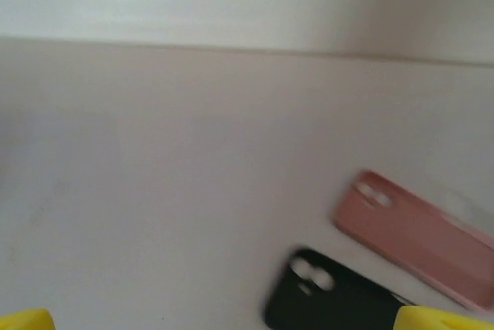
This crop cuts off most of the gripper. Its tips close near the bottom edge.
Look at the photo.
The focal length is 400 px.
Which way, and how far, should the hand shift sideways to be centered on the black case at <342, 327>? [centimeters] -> right: 9.2 cm
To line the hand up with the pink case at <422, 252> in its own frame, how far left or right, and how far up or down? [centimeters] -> right: 17.7 cm, down: 13.4 cm
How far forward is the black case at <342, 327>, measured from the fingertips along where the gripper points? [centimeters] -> 15.2 cm
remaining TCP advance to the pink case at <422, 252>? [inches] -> 8.5 in
